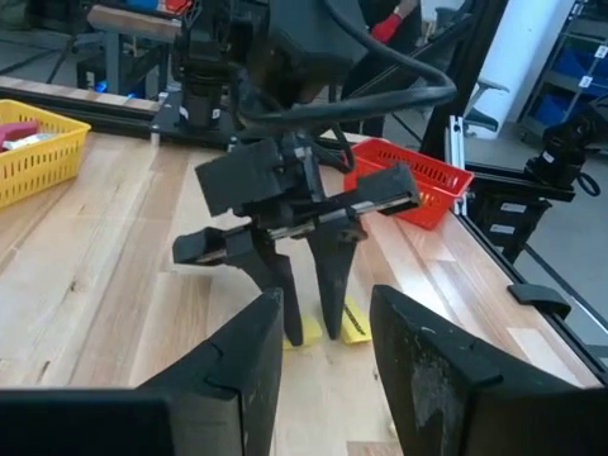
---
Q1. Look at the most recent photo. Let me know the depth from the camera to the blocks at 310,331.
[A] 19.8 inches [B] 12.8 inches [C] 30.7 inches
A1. B

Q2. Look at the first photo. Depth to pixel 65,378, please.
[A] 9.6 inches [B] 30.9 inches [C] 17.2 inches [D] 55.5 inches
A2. A

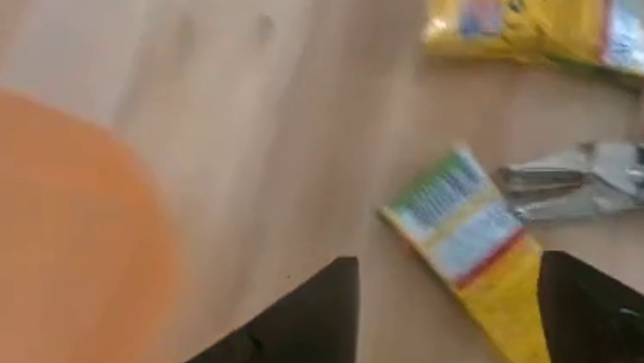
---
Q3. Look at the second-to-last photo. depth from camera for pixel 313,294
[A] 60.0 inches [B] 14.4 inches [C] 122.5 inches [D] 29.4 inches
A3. B

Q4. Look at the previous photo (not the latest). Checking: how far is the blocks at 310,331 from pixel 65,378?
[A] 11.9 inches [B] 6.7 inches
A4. B

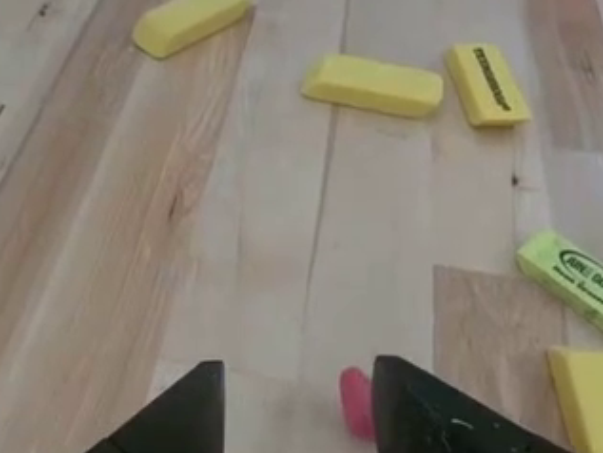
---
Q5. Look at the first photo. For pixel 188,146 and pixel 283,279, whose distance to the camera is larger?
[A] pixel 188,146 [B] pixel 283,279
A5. A

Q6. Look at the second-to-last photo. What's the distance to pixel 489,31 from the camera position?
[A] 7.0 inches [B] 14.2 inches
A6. A

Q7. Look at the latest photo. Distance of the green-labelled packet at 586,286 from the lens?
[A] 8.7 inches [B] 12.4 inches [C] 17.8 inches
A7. A

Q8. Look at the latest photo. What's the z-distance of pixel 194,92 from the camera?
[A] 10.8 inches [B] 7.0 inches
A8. A

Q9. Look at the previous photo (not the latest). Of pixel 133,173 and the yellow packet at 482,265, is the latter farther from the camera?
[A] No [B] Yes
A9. A

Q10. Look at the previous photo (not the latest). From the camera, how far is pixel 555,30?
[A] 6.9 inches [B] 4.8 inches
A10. A

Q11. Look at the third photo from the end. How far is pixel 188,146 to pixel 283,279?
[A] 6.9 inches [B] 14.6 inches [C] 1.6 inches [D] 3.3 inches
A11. B

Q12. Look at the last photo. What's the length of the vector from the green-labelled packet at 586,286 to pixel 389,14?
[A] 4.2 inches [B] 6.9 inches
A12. B

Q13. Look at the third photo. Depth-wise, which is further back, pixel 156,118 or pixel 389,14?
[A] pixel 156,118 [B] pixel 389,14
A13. B

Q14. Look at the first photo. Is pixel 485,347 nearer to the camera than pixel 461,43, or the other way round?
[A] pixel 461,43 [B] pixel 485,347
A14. B

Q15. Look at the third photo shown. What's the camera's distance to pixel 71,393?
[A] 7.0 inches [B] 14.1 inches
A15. A

